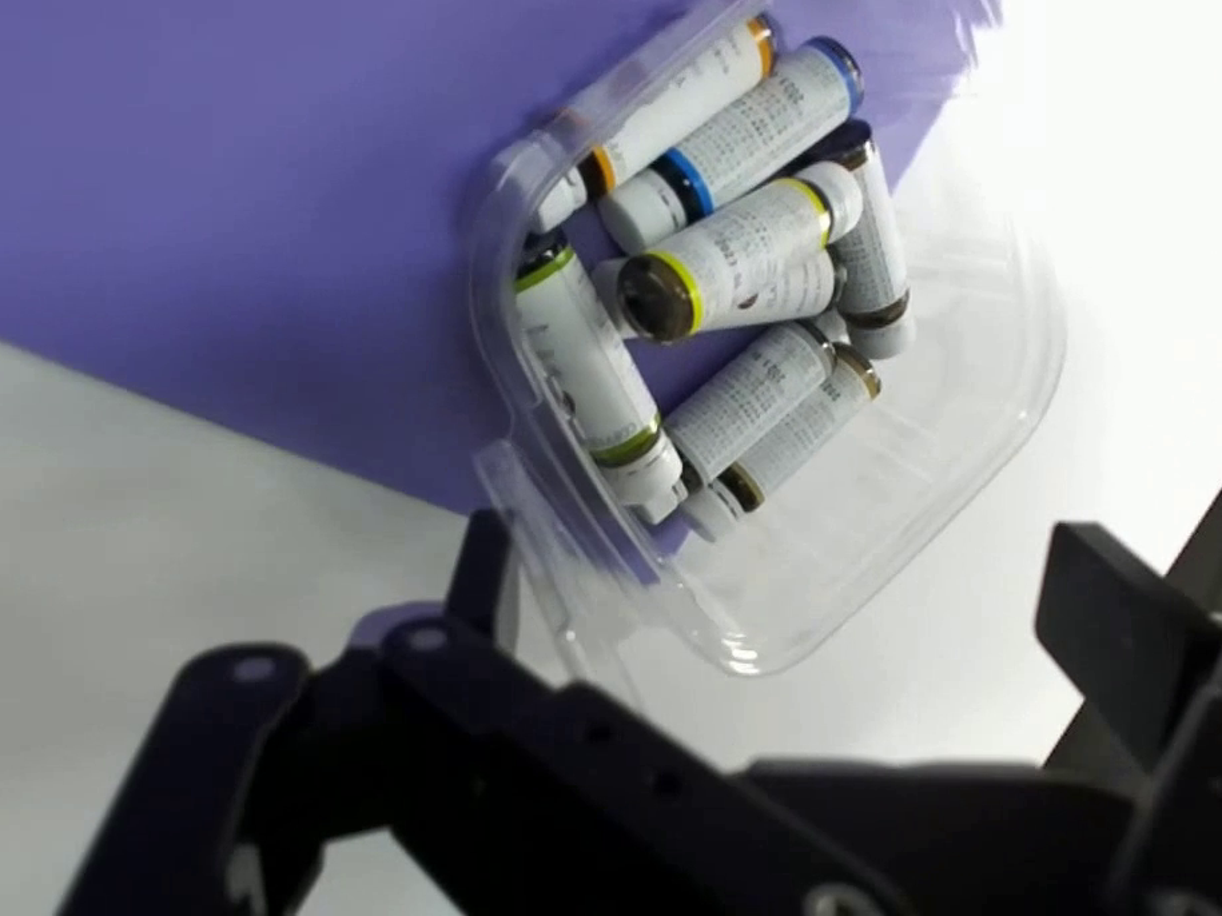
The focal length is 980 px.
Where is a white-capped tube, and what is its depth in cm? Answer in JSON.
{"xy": [807, 96], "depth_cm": 26.3}
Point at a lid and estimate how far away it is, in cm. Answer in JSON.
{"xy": [831, 179], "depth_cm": 27.4}
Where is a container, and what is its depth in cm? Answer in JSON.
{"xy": [753, 593], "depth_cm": 37.4}
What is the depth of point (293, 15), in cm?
21.2
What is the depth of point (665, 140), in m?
0.248
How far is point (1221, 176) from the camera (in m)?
0.432
